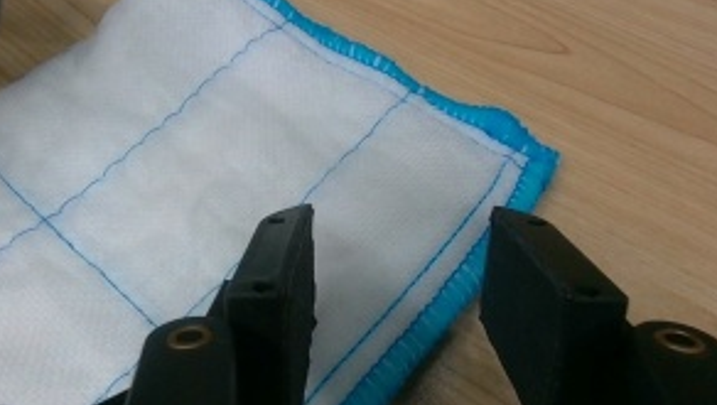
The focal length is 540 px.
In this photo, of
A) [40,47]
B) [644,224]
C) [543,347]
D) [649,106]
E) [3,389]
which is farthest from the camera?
[40,47]

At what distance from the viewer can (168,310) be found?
0.12 meters

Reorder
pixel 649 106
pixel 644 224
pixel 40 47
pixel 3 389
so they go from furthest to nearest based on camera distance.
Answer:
pixel 40 47 → pixel 649 106 → pixel 644 224 → pixel 3 389

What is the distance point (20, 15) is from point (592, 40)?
19.1 cm

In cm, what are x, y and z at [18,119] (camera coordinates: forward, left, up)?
(14.4, 9.3, 2.3)

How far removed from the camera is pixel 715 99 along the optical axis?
0.508 feet

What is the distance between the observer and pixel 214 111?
0.472ft

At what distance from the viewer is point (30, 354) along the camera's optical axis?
113 millimetres

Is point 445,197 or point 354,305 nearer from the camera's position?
point 354,305

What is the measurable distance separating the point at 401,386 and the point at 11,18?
7.10 inches

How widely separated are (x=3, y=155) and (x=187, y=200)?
0.05m

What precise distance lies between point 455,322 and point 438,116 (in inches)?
2.19

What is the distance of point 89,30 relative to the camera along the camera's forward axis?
18.0cm

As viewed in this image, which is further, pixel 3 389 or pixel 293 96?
pixel 293 96

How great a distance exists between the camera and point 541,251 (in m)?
0.08

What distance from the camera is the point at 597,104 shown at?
0.509 ft

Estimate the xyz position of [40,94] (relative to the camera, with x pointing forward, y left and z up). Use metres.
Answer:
(0.148, 0.088, 0.030)

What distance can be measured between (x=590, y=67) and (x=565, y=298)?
4.51 inches

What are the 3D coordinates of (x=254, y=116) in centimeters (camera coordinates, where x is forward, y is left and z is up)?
(14.3, 2.8, 2.3)

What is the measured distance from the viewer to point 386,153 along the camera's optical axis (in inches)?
5.50

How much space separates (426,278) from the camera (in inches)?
4.82

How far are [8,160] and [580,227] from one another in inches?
5.86

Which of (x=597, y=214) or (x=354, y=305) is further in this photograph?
(x=597, y=214)
